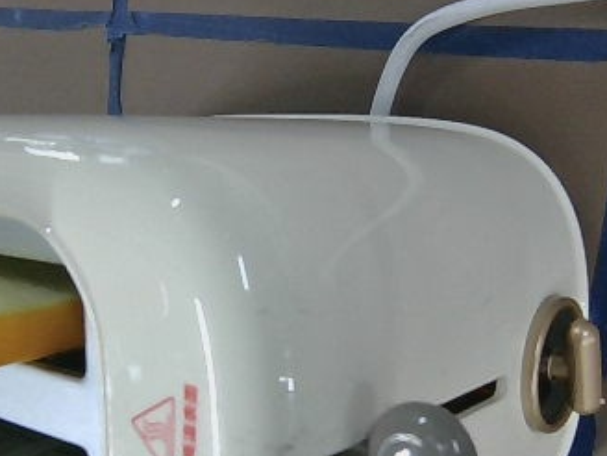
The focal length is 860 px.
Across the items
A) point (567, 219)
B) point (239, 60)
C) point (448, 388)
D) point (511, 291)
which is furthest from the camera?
point (239, 60)

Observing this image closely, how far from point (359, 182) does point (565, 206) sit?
94mm

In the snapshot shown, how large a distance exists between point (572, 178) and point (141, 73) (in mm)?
208

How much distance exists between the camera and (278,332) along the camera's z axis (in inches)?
6.32

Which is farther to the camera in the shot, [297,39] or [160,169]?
[297,39]

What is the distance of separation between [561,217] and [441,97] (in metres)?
0.071

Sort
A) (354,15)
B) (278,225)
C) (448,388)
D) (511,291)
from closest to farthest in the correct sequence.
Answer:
1. (278,225)
2. (448,388)
3. (511,291)
4. (354,15)

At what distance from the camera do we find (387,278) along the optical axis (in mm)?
183

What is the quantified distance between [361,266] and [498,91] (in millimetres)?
134

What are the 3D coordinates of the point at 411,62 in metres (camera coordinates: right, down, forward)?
(0.039, -0.059, 0.310)

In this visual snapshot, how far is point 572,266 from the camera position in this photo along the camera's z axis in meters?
0.252

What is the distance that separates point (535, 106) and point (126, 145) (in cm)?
15.4

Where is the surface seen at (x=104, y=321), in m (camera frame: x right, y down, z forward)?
(-0.041, 0.019, 0.176)

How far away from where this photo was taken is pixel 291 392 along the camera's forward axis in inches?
6.28

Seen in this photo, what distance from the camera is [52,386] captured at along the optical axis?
0.198 meters

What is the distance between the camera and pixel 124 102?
0.406 metres

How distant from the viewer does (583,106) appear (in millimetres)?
272

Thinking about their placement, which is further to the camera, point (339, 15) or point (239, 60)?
point (239, 60)

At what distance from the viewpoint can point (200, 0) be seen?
371mm

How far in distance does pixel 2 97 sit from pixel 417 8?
10.08 inches

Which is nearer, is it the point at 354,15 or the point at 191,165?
the point at 191,165

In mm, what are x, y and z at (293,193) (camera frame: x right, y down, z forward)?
(-2, -7, 176)

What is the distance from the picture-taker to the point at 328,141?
0.208 meters
